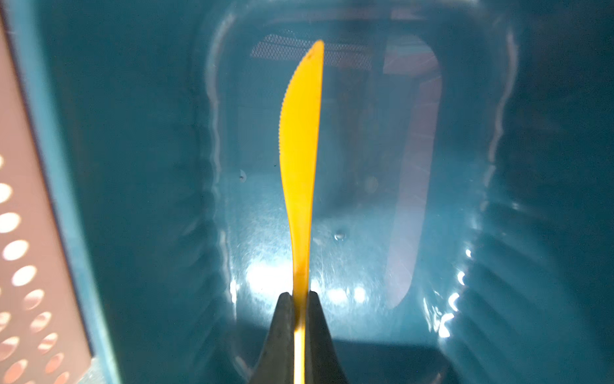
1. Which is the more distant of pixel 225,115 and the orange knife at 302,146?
pixel 225,115
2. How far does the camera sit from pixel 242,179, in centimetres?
11.6
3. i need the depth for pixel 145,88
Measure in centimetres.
7.1
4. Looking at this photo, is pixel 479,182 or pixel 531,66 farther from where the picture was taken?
pixel 479,182
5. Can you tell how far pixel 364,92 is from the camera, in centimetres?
10.3
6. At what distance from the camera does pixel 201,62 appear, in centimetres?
9.4
